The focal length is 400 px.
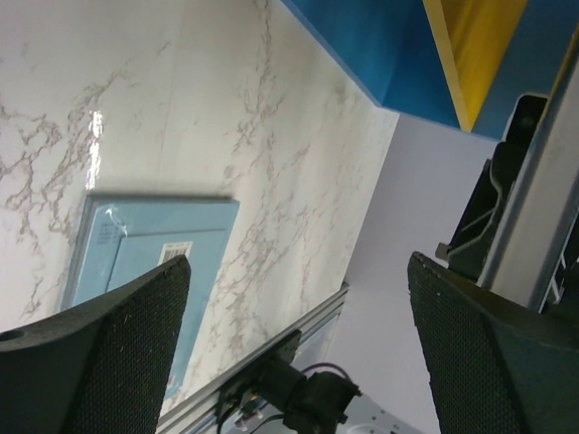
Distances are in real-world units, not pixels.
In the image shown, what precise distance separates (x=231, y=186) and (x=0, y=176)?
191mm

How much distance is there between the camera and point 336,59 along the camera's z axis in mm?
431

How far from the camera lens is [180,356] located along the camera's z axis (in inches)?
15.52

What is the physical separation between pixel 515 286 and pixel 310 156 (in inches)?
15.12

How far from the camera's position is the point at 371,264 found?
2.704ft

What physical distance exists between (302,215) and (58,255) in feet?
1.056

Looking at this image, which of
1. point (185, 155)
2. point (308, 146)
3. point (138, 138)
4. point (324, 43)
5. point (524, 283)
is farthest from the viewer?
point (308, 146)

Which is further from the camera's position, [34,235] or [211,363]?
[211,363]

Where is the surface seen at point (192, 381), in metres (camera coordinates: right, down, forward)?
(-0.111, 0.189, 0.458)

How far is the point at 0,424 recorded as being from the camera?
6.2cm

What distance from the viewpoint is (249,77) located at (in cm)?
33.2

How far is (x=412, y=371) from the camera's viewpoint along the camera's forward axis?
2.681ft

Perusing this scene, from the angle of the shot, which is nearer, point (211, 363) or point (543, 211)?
point (543, 211)

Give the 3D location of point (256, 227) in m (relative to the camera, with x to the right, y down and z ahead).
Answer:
(-0.037, 0.011, 0.439)

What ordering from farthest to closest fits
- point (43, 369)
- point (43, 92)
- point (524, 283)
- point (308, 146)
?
1. point (308, 146)
2. point (43, 92)
3. point (524, 283)
4. point (43, 369)

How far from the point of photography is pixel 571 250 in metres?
0.247

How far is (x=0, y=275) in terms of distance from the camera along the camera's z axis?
0.226 m

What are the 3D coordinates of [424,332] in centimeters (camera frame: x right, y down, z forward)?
(4.4, 3.8, 12.8)

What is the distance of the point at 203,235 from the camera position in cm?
34.5

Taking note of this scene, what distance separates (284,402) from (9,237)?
448 millimetres

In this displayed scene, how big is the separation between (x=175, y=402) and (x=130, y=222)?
0.884 feet

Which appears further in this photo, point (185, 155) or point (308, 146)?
point (308, 146)

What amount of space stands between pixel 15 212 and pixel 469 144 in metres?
0.676
